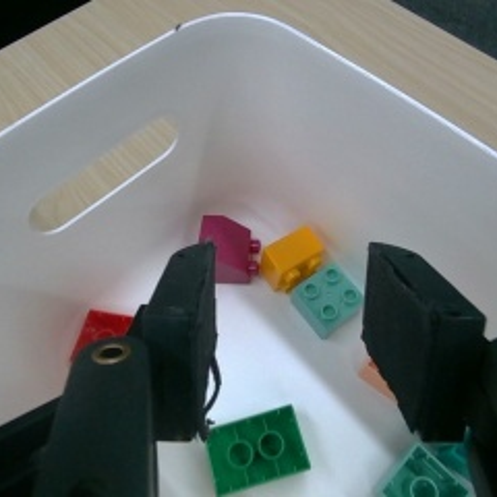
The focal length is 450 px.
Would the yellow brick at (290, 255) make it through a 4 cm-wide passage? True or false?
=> True
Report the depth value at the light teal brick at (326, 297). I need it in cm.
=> Roughly 26.7 cm from the viewpoint.
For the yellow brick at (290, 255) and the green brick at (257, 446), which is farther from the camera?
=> That's the yellow brick.
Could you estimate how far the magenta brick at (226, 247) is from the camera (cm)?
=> Around 26.5 cm.
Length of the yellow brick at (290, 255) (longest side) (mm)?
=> 41 mm, roughly.
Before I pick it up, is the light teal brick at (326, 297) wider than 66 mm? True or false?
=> False
